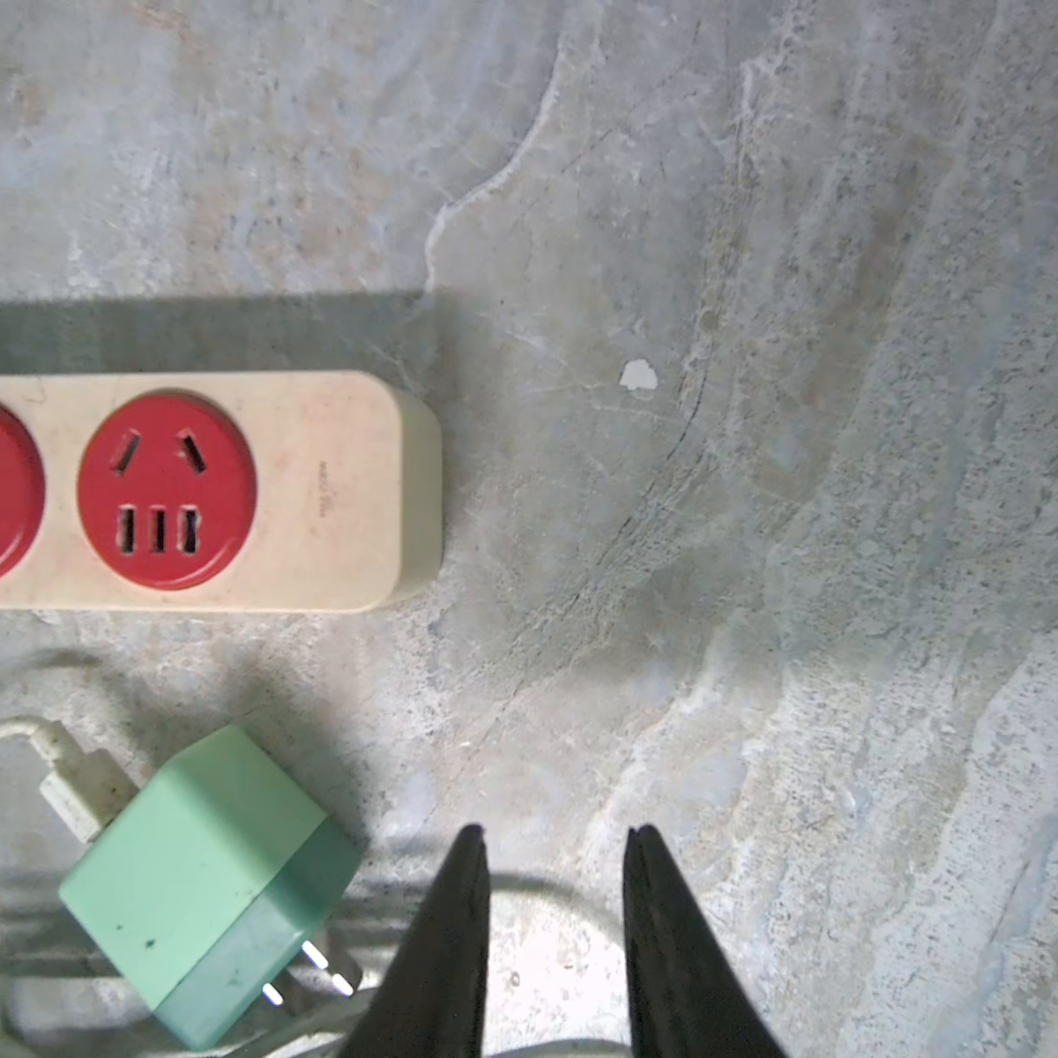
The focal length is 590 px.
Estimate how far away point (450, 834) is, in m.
0.15
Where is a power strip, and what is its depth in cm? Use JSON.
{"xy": [224, 490], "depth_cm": 12.3}
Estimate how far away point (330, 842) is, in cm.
13.9
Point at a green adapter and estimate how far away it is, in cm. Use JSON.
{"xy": [200, 890], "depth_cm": 12.4}
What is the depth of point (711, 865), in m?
0.14
